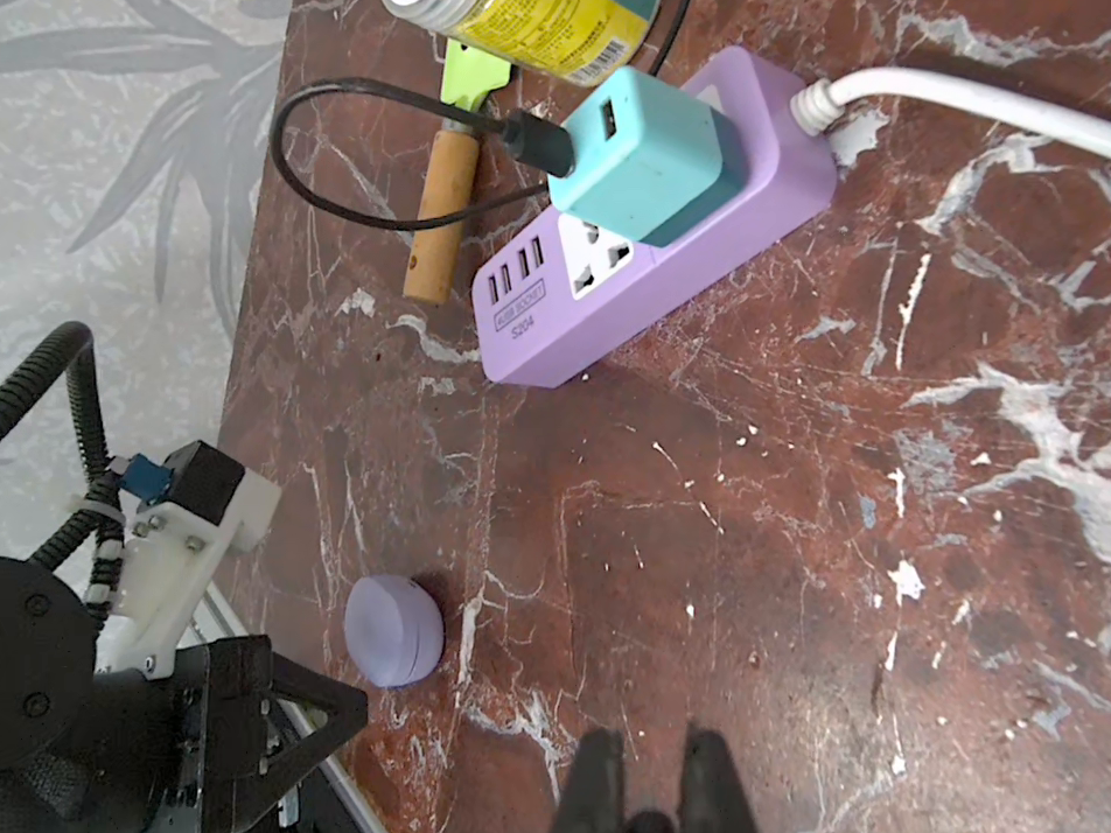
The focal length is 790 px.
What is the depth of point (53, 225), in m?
0.61
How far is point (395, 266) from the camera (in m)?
0.46
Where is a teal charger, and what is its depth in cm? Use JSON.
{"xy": [643, 154], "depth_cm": 21.1}
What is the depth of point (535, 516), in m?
0.34
